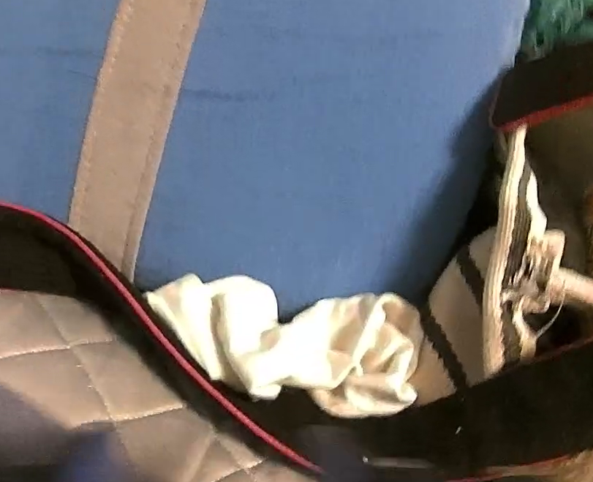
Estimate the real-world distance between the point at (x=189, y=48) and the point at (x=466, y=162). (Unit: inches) about 5.9 inches
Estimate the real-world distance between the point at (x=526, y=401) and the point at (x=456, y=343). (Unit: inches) about 2.3 inches
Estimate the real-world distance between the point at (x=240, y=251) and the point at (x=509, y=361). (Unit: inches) about 5.6 inches
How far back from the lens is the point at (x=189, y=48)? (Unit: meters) about 0.249 meters
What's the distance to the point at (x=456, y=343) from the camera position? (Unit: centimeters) about 26.4 centimeters
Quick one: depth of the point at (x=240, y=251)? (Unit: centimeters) about 27.2 centimeters
